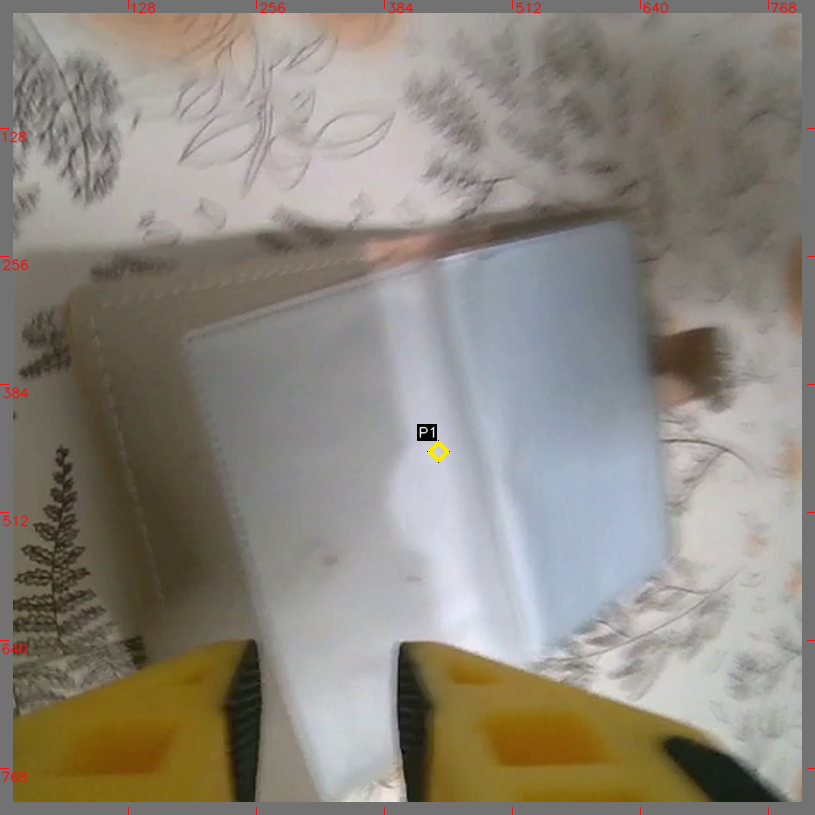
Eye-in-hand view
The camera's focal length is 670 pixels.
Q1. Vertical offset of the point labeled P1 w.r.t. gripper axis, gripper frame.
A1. up: 0.7 cm

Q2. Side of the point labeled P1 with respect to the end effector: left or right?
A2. right

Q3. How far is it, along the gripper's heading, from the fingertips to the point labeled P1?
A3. 5.3 cm

